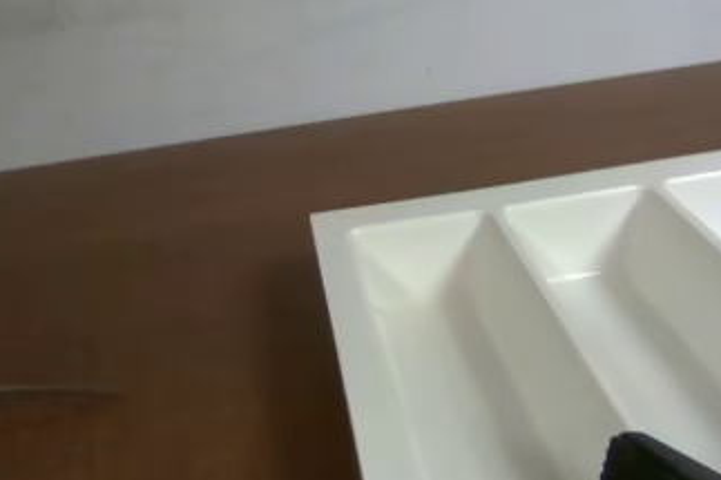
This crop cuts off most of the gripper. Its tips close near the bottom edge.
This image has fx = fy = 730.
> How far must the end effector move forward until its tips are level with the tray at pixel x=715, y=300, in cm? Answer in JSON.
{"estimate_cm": 19.6}
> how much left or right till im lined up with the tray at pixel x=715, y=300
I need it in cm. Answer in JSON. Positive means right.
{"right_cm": 19.7}
